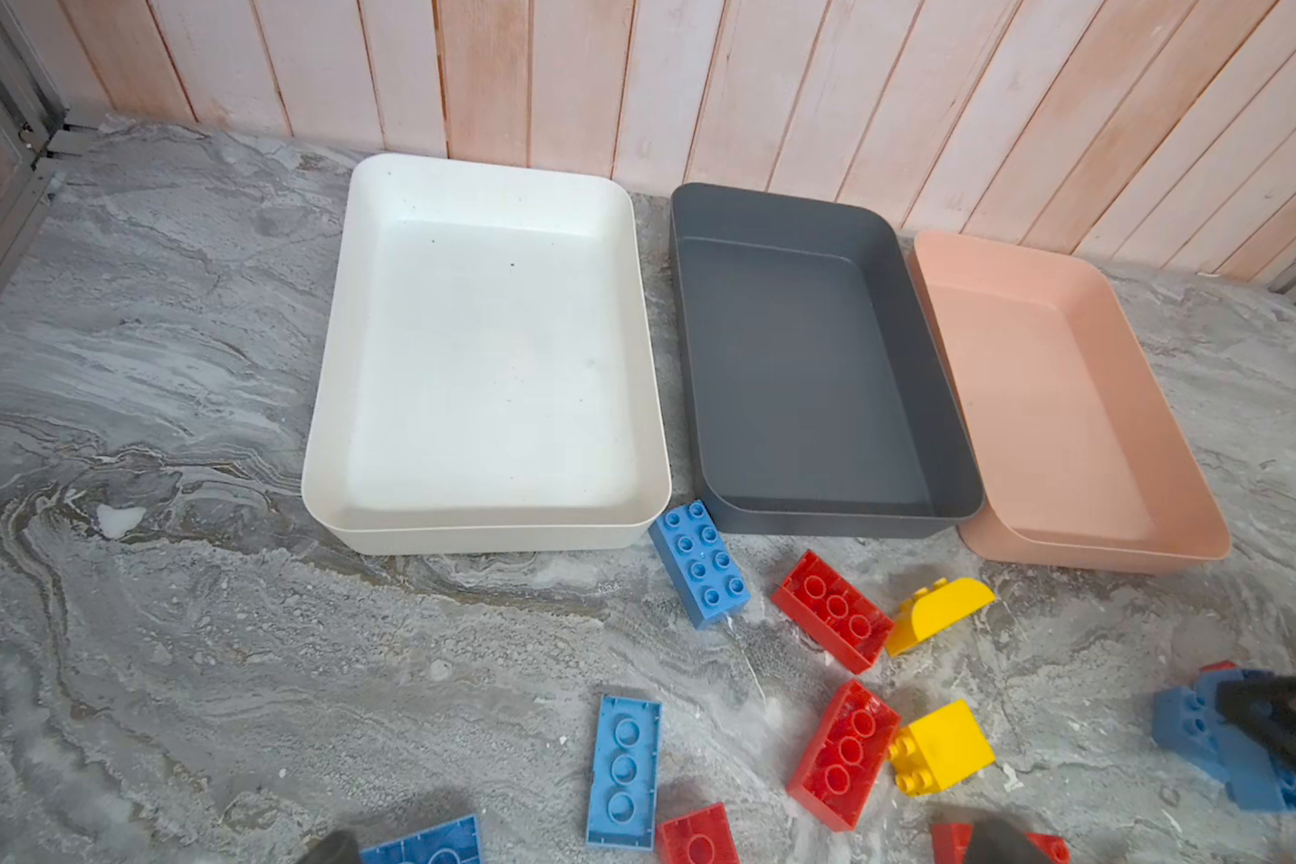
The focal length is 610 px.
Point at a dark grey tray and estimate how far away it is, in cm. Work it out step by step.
Position in the image: (824, 409)
Opposite edges: (684, 371), (936, 348)
Span in the image = sqrt((936 - 684)^2 + (371 - 348)^2) = 253 px
Physical span ≈ 18.4 cm
Depth = focal length * physical span / span in the image = 610 * 18.4 / 253 = 44.4 cm
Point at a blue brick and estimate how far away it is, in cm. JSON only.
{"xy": [625, 756], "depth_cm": 30.1}
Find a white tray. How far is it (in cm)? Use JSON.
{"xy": [486, 432], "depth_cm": 37.5}
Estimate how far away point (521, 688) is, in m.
0.315
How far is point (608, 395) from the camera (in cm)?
40.5
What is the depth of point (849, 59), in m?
0.480
